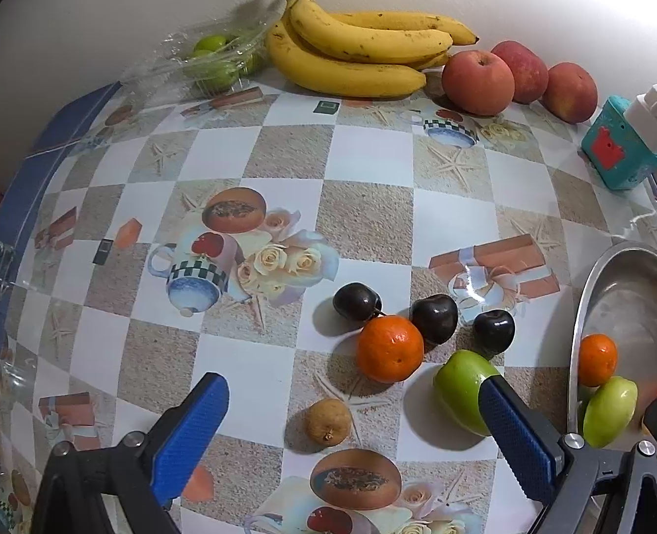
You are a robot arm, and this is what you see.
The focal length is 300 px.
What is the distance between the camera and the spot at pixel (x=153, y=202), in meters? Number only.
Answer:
0.226
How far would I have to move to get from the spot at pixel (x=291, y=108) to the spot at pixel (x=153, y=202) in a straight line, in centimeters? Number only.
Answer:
15.0
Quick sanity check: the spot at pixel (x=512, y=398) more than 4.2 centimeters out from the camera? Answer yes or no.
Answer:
yes
